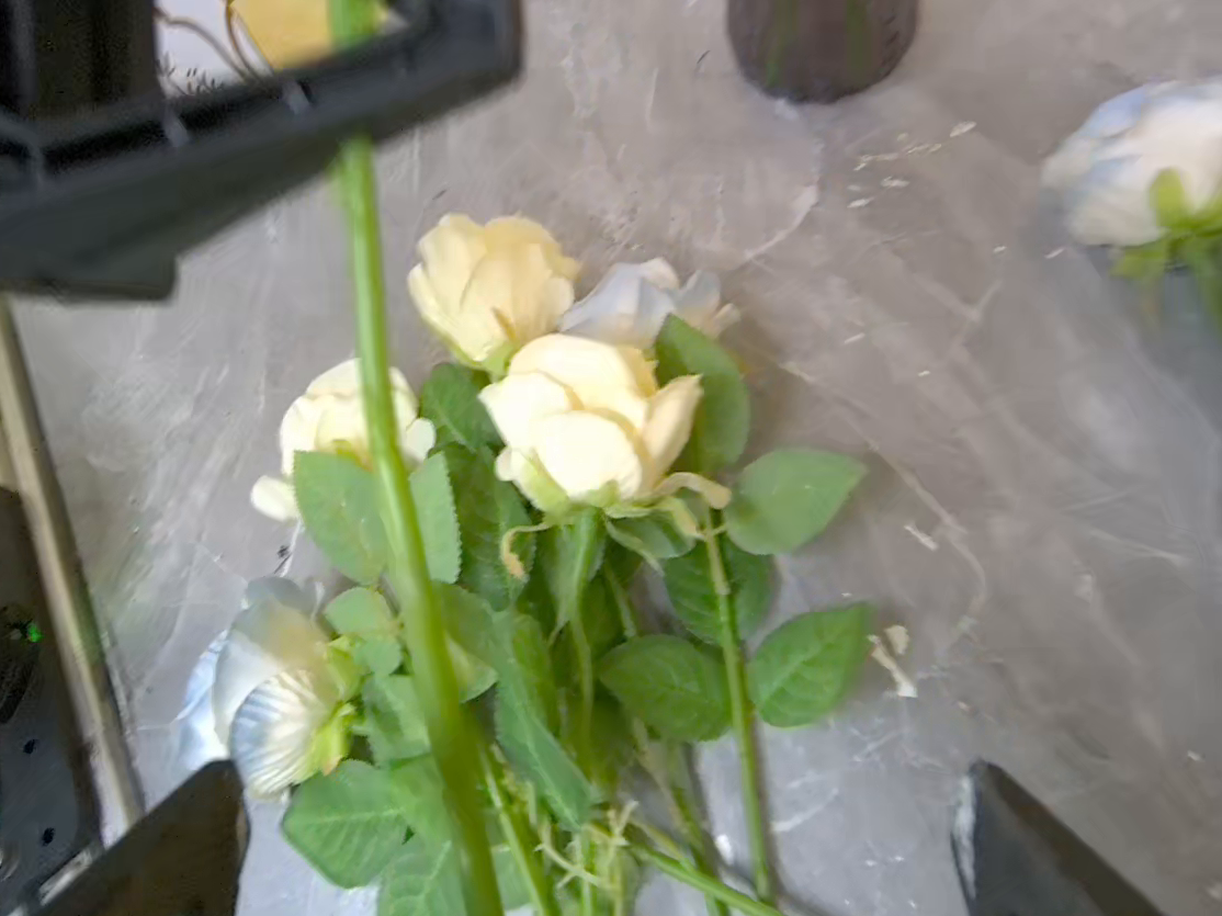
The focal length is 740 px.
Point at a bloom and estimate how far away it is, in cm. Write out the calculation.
Position in the image: (1196, 131)
Opposite edges: (1127, 92), (1203, 209)
Apparent span = √((1203 − 1127)² + (209 − 92)²) = 140 px
Actual span ≈ 5.3 cm
Distance from the camera = focal length × actual span / apparent span = 740 × 5.3 / 140 = 28.0 cm
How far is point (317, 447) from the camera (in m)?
0.312
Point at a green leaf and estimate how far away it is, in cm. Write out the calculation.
Position in the image: (801, 674)
Opposite edges: (750, 682), (865, 656)
Apparent span = √((865 − 750)² + (682 − 656)²) = 118 px
Actual span ≈ 4.2 cm
Distance from the camera = focal length × actual span / apparent span = 740 × 4.2 / 118 = 26.3 cm
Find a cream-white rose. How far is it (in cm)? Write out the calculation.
Position in the image: (494, 272)
Opposite edges: (435, 333), (545, 230)
Apparent span = √((545 − 435)² + (333 − 230)²) = 151 px
Actual span ≈ 6.3 cm
Distance from the camera = focal length × actual span / apparent span = 740 × 6.3 / 151 = 30.9 cm
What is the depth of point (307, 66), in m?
0.100
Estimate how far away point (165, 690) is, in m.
0.338
